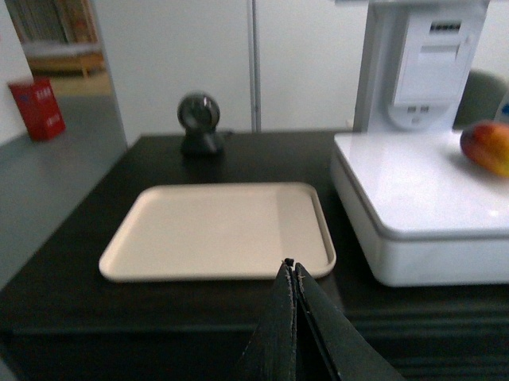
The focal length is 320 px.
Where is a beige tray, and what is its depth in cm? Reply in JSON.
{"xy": [225, 230], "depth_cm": 47.5}
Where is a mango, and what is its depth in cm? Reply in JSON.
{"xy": [483, 142], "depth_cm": 41.1}
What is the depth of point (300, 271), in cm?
9.4
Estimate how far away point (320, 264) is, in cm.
40.3
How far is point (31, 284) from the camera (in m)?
0.40
